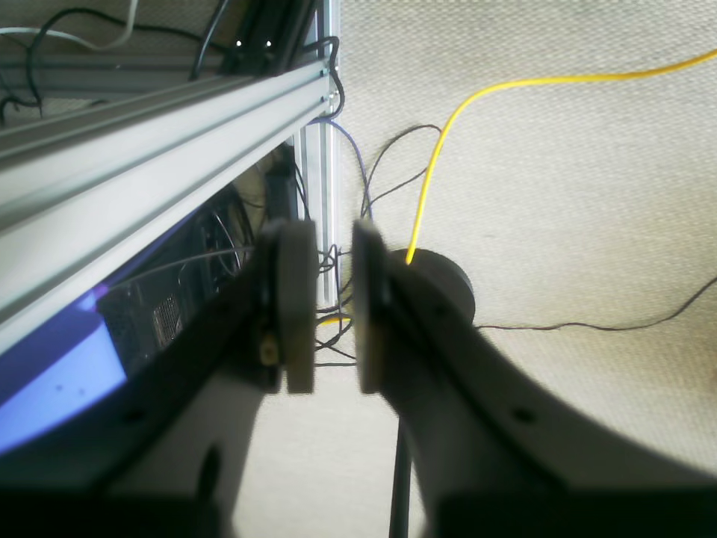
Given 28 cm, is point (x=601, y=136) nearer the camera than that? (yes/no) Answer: no
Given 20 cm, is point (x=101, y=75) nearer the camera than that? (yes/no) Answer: no
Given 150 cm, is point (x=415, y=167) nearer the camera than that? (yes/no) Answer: yes
